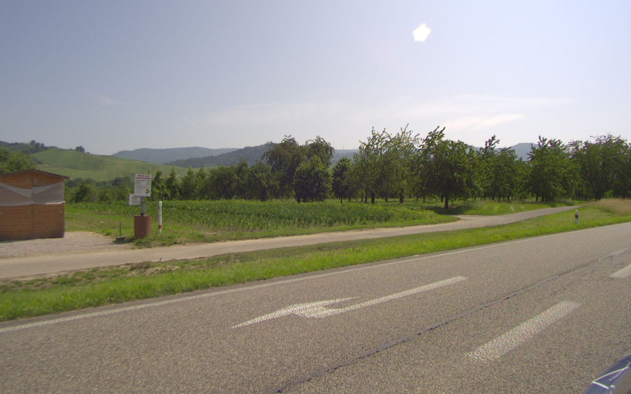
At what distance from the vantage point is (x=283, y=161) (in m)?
58.3

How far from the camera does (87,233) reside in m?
15.8

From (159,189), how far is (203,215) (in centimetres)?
5043

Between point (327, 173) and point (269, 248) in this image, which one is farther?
point (327, 173)

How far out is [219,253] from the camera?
11.8 m

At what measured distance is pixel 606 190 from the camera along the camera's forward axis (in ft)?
208

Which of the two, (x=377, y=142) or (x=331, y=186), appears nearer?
(x=377, y=142)

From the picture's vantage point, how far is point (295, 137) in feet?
205

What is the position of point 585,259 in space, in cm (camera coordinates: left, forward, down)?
(-656, 930, 146)

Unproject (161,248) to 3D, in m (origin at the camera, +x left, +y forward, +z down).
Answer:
(5.36, 12.85, 1.72)

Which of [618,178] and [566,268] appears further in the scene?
[618,178]

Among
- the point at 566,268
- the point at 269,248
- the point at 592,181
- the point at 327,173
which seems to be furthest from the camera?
the point at 592,181

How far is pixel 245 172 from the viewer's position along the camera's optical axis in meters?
54.0

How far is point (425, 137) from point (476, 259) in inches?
1299

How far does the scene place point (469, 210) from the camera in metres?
35.7

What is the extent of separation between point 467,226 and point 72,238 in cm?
2102

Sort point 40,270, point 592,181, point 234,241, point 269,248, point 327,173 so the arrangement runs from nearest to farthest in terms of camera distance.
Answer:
point 40,270 < point 269,248 < point 234,241 < point 327,173 < point 592,181

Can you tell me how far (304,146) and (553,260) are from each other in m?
49.0

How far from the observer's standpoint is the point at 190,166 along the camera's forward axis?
244 feet

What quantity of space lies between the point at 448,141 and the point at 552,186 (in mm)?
20732

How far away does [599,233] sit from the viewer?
16173 mm

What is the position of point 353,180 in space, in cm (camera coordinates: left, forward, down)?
(-444, 4421, -191)

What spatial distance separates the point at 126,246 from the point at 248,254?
499 centimetres
